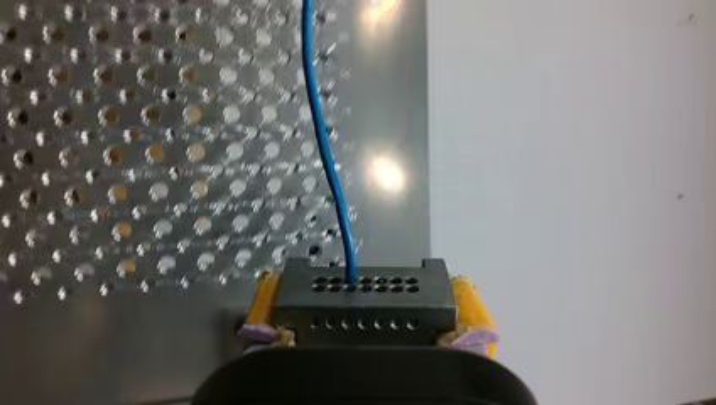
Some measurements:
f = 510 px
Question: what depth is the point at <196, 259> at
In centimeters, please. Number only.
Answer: 27.6

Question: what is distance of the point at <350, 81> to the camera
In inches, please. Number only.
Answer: 11.2

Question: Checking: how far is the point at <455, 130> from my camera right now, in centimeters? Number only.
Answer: 31.5

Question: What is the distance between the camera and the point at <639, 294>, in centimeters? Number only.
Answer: 37.5

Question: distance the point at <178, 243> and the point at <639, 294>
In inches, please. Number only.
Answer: 12.7

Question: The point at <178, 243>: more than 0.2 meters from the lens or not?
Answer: Yep

